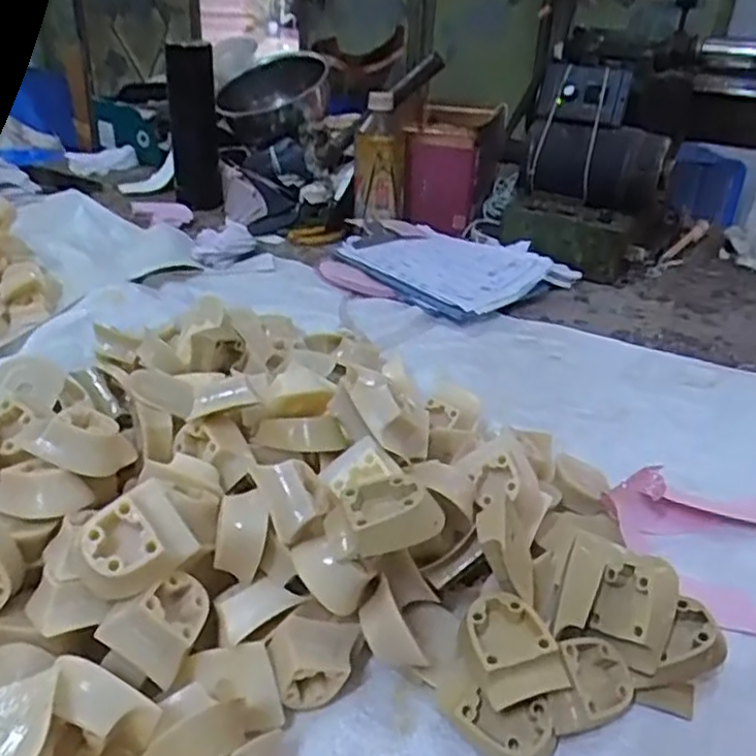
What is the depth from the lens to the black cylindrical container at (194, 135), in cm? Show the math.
Opposite edges: (189, 43), (201, 209)
Physical span across the line of sight ≈ 22.9 cm
Span in the image = √((201 − 189)² + (209 − 43)²) = 166 px
Focal length ≈ 720 px
Distance = focal length × physical span / span in the image = 720 × 22.9 / 166 = 99.3 cm
